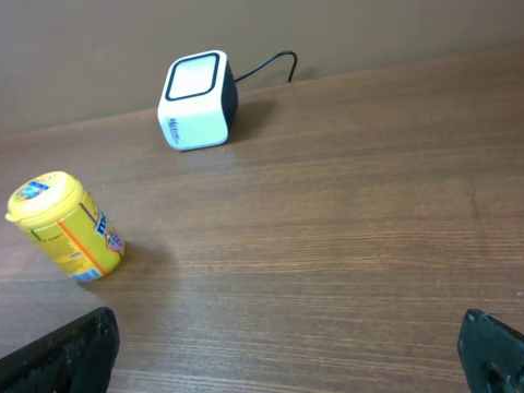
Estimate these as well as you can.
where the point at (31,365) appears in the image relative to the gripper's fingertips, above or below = below
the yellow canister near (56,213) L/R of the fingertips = left
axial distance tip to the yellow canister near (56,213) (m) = 0.172
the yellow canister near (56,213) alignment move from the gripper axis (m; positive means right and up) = -0.184, -0.056
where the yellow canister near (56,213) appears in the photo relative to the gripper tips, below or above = above
